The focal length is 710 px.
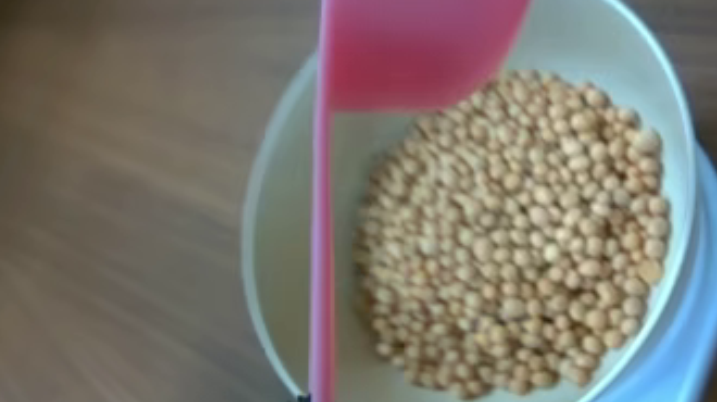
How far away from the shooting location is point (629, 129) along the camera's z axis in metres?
0.257

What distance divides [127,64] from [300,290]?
0.381 meters

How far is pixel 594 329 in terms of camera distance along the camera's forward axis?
0.247 meters

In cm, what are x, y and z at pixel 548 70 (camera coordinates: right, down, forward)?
(7.5, -5.2, 28.1)

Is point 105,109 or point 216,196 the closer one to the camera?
point 216,196

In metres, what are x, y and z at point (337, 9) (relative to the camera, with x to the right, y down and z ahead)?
(-0.003, -0.028, 0.101)

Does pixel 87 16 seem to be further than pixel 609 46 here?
Yes

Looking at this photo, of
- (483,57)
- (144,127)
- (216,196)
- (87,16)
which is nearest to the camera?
(483,57)

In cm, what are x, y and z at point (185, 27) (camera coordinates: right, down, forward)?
(-13.7, -13.7, 54.7)

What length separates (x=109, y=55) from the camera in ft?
2.015

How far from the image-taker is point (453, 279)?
27.2 centimetres

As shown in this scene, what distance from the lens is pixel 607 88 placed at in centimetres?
26.3

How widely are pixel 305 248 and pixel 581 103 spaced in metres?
0.125

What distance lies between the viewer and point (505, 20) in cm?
10.7

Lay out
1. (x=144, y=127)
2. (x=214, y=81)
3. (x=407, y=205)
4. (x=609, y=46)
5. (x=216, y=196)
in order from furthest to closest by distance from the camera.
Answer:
(x=144, y=127) > (x=214, y=81) > (x=216, y=196) > (x=407, y=205) > (x=609, y=46)

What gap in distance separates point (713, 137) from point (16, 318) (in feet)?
1.808

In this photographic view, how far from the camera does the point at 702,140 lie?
0.286 meters

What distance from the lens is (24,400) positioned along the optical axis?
21.80 inches

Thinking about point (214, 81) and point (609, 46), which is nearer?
point (609, 46)

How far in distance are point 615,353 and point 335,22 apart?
18.6cm

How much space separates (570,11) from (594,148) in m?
0.052

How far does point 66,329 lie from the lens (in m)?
0.541

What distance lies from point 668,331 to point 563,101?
0.301ft
